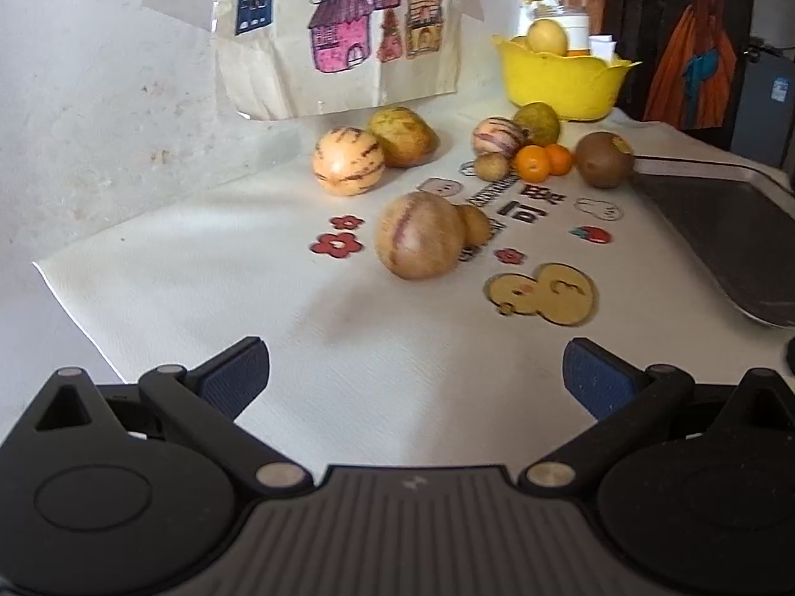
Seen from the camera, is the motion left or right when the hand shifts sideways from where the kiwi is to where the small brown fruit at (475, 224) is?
Left.
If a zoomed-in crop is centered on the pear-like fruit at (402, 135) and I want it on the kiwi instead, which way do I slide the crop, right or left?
Right.
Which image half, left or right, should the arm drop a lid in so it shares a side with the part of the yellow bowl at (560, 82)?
Right.
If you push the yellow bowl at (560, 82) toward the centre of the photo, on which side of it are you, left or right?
Right.
